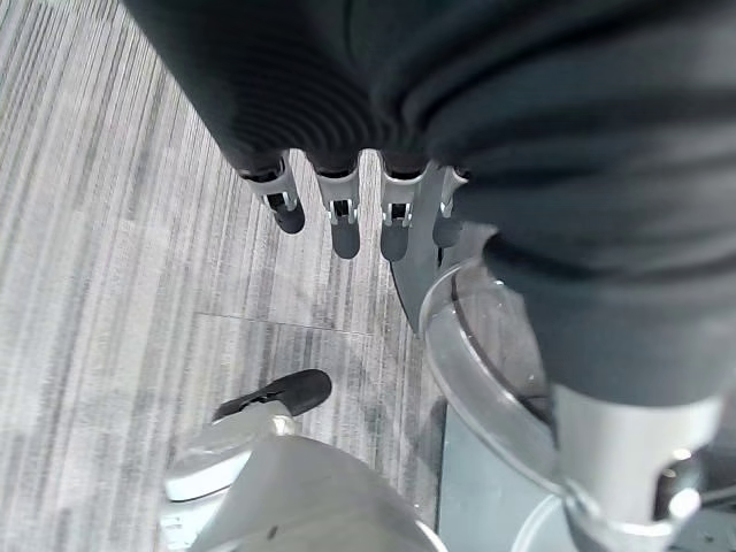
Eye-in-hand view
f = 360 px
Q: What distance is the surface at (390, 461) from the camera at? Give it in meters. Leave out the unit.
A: 0.640
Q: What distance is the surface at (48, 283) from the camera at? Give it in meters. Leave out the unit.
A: 0.481
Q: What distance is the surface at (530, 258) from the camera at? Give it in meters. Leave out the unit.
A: 0.064
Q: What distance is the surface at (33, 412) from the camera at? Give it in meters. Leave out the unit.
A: 0.459
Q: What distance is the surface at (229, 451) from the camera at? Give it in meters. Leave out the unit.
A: 0.289
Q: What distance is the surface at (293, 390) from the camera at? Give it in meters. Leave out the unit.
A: 0.549
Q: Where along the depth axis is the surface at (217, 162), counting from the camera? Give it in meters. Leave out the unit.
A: 0.582
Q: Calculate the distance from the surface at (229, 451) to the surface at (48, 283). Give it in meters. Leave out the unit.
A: 0.400
